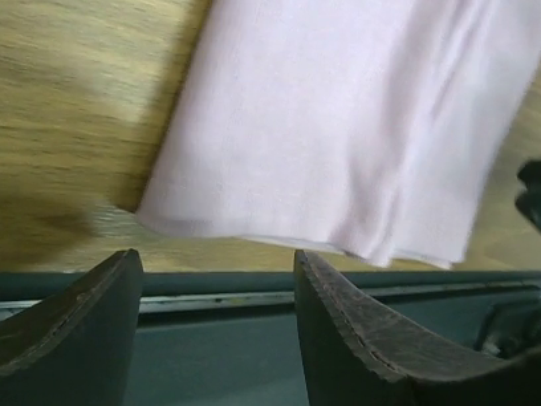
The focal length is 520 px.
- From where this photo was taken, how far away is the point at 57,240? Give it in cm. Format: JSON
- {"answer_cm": 14.6}
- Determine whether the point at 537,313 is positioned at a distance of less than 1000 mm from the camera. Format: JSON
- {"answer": true}
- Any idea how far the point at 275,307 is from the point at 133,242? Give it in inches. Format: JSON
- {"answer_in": 3.4}
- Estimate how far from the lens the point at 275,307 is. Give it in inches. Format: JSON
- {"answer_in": 9.0}
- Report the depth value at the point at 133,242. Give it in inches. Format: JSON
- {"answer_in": 6.4}
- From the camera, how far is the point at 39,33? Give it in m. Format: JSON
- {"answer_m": 0.120}
